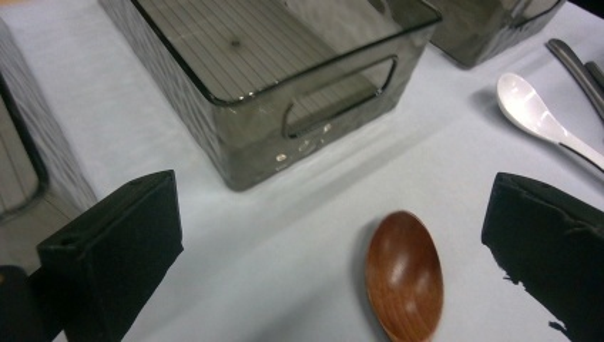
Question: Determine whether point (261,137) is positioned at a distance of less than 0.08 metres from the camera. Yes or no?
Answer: no

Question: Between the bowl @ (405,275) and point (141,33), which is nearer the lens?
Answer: bowl @ (405,275)

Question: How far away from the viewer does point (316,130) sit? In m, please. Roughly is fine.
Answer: 0.19

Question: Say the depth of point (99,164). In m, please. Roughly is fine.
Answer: 0.19

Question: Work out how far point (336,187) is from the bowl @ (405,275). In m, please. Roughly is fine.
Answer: 0.07

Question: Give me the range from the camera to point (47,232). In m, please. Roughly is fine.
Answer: 0.11

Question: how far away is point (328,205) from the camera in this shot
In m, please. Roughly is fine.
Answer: 0.19

